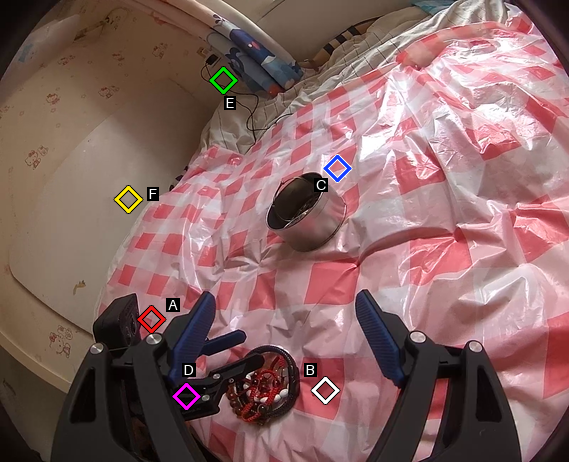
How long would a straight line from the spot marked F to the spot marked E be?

0.779 m

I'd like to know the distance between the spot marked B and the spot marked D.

0.115 m

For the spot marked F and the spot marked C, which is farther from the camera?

the spot marked F

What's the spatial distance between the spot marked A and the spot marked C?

0.466 m

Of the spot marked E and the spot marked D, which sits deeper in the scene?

the spot marked E

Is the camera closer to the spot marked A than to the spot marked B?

no

